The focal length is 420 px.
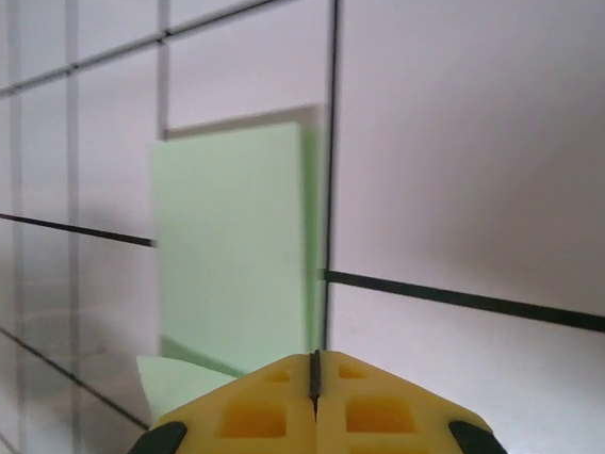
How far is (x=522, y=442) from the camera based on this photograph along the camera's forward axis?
0.110 m

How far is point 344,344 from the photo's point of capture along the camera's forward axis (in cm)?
14.4

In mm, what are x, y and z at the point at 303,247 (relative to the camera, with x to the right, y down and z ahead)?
(0, 7, 153)

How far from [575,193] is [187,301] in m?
0.160

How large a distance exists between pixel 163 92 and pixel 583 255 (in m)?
0.183

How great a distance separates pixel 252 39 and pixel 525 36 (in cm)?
9.9

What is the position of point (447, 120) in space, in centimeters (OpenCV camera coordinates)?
(4.1, -3.0, 11.8)

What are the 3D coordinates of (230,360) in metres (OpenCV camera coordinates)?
(-0.031, 0.057, 0.180)

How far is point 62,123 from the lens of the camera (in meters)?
0.273

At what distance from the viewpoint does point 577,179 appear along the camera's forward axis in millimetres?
99

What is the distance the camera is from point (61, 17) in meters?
0.267

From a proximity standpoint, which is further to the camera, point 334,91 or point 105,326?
point 105,326

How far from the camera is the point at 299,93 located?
150mm

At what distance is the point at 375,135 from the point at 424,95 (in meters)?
0.019

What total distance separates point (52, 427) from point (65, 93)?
237 mm

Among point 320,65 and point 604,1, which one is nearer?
point 604,1

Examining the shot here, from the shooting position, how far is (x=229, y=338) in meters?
0.180

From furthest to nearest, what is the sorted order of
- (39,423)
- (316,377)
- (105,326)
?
(39,423), (105,326), (316,377)

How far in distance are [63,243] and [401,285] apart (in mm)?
243

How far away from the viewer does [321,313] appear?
149 millimetres

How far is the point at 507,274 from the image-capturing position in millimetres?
110

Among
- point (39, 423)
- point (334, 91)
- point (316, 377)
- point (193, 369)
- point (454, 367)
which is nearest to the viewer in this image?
point (316, 377)

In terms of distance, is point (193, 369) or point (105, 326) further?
point (105, 326)
